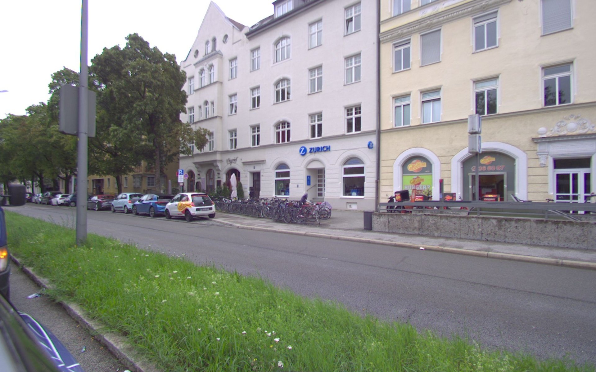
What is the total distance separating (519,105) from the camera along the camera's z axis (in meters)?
15.5

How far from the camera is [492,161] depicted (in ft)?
54.1

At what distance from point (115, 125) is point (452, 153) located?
83.0 feet

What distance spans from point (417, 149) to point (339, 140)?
5703 mm

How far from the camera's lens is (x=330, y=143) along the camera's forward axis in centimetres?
2298

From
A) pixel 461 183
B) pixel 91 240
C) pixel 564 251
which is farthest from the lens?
pixel 461 183

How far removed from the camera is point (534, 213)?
860 cm

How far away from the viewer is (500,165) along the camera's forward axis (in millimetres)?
16251

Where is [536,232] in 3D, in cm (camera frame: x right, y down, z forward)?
(664, 125, 845)

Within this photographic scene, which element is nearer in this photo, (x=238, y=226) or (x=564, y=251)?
(x=564, y=251)

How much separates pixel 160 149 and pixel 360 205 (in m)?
18.6

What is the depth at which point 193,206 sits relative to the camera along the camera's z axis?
1712 centimetres

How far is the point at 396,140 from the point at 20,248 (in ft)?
60.4

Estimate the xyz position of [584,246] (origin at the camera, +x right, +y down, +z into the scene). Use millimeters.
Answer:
(7323, 1517, 7804)

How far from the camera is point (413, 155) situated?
1891cm

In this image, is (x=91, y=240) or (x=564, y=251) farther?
(x=564, y=251)

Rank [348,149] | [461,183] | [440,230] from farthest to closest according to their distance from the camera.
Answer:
[348,149]
[461,183]
[440,230]

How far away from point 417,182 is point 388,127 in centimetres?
394

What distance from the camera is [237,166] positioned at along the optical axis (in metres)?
30.1

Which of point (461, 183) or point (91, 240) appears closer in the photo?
point (91, 240)

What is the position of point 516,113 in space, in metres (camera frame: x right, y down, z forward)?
(11.18, -3.50, 15.51)

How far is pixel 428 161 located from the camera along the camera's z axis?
60.9ft

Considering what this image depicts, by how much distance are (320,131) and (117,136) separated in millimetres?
16648
